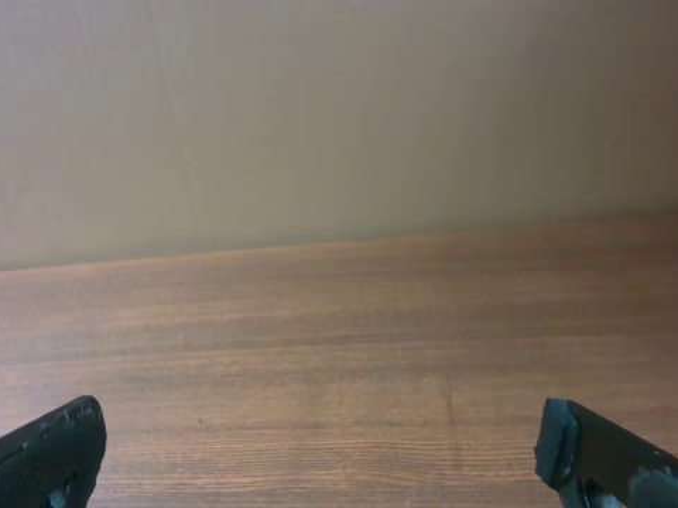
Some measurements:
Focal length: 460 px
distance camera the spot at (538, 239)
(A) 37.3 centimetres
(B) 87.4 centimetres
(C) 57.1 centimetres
(C)

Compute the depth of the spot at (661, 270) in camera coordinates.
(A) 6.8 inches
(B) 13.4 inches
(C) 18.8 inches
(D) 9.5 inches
(C)

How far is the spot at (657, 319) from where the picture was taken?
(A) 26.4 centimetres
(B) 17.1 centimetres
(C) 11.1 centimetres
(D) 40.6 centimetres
(D)

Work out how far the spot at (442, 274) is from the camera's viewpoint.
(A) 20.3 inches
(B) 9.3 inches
(A)

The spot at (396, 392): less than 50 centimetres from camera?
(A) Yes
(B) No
(A)

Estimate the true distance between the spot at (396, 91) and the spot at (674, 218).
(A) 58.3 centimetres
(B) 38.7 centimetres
(B)

